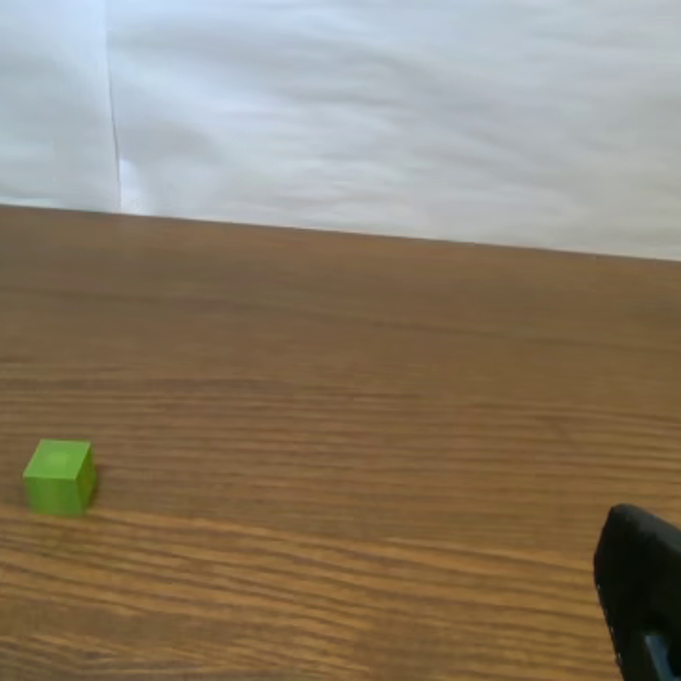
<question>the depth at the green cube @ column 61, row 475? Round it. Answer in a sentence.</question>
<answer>The estimated depth of the green cube @ column 61, row 475 from the camera is 30 cm.</answer>
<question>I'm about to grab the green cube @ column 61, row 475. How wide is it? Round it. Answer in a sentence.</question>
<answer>The physical width of the green cube @ column 61, row 475 comes out to 3 cm.</answer>
